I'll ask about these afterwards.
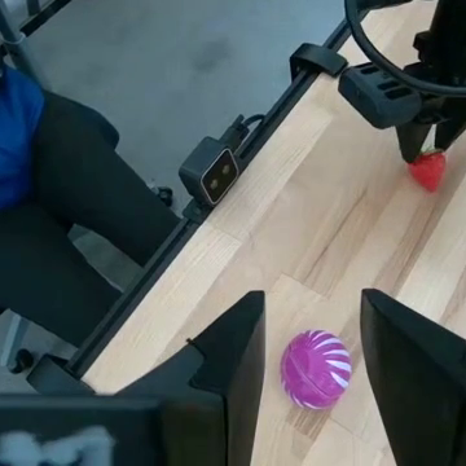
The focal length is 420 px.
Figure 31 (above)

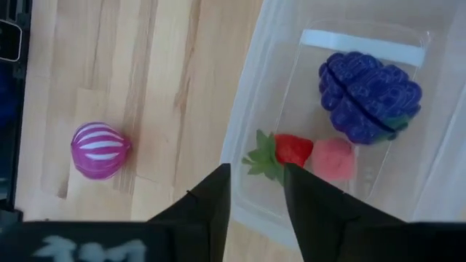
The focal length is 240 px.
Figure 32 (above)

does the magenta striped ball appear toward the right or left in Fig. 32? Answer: Left.
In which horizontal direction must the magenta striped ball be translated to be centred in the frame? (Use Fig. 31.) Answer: Left.
